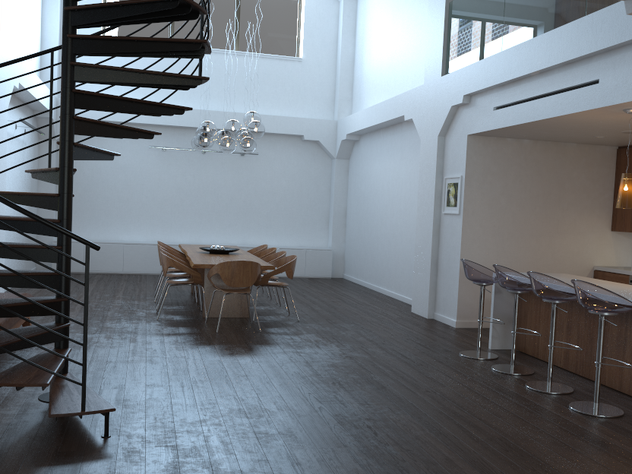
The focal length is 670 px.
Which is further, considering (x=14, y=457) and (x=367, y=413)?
(x=367, y=413)

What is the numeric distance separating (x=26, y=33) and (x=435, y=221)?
24.7 ft

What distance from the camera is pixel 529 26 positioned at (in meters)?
7.25

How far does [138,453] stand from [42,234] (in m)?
1.87

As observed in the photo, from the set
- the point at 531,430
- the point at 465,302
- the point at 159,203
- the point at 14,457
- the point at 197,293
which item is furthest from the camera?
the point at 159,203

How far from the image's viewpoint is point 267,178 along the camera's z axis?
1432 cm

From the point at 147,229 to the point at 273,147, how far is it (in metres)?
3.11

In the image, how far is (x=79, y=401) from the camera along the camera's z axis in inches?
167

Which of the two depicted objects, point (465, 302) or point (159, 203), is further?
point (159, 203)

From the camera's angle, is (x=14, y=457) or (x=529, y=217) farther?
(x=529, y=217)

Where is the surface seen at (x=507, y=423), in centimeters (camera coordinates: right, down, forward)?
(137, 133, 479)

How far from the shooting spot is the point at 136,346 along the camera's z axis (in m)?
6.74

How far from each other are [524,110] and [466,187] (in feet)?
5.12

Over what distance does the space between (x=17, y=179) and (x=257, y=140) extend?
503cm

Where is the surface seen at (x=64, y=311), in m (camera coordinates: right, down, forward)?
(-1.81, 0.54, 4.85)

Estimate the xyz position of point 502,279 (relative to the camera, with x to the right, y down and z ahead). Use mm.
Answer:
(1757, 405, 6343)

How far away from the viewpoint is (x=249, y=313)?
8383mm

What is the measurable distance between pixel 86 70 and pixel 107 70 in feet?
0.46

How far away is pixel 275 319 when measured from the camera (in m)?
8.77

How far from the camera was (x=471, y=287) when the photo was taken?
8799 millimetres

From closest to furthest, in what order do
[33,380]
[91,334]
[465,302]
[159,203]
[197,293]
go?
[33,380]
[91,334]
[465,302]
[197,293]
[159,203]

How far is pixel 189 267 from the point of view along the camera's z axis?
8.91 meters

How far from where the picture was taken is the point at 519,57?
7331 millimetres
